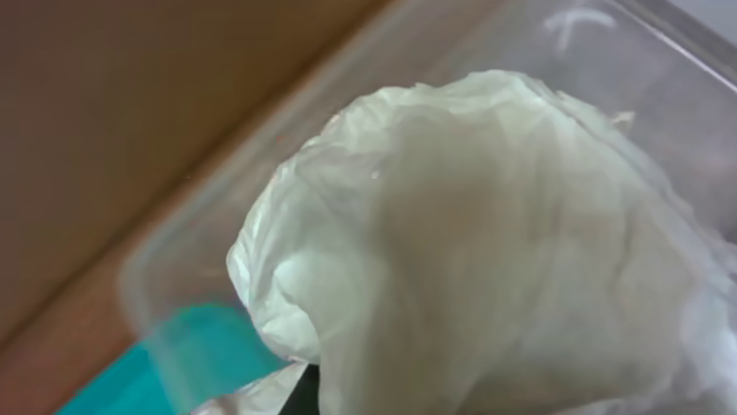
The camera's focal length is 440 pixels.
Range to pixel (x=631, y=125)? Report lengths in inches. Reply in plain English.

Estimated at 10.0in.

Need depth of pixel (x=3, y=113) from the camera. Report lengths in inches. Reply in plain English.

7.5in.

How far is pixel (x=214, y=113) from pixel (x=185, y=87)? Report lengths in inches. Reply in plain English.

Around 1.4in, point to point.

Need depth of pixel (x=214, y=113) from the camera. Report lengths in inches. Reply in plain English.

The depth is 11.3in.

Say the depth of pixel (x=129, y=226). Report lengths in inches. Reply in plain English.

About 12.2in.

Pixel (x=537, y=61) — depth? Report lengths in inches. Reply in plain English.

10.7in, roughly.

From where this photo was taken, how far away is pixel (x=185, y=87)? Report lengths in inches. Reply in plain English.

9.9in from the camera.

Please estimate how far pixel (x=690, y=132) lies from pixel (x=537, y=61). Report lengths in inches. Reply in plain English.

Roughly 3.7in in a straight line.

